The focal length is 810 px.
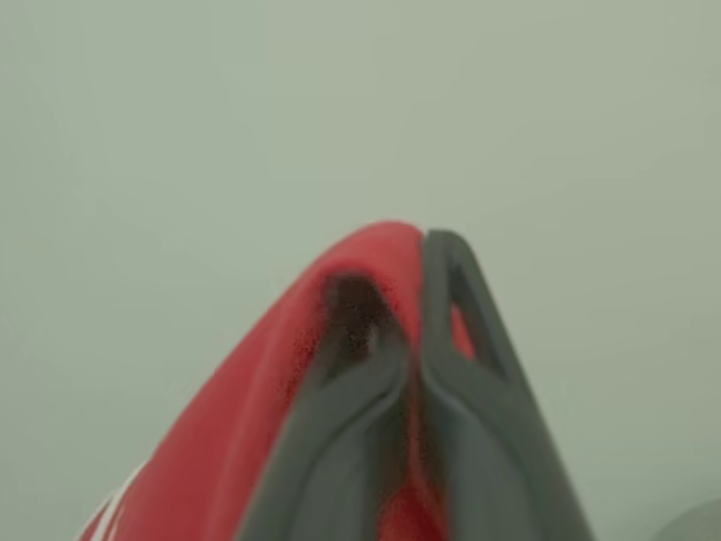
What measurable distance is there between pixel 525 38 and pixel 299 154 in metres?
0.17

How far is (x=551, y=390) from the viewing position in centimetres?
57.1

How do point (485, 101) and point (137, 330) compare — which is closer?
point (485, 101)

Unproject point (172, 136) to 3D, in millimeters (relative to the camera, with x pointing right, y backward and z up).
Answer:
(-134, -587, 97)

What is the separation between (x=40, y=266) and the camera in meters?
0.66

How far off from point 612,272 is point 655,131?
96 millimetres

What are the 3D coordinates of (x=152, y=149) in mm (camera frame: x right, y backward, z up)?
(-150, -596, 89)

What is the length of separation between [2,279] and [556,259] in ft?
1.46

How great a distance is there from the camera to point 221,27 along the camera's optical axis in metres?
0.55

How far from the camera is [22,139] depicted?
62.3 cm

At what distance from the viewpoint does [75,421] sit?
701 mm

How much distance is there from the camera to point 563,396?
0.57 metres

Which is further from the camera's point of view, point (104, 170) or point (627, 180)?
point (104, 170)

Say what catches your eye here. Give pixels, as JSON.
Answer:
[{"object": "red cloth", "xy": [226, 482]}]

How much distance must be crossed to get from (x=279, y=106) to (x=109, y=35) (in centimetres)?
13.4

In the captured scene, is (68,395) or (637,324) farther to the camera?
(68,395)

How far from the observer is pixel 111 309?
2.143ft

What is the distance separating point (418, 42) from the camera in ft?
1.68
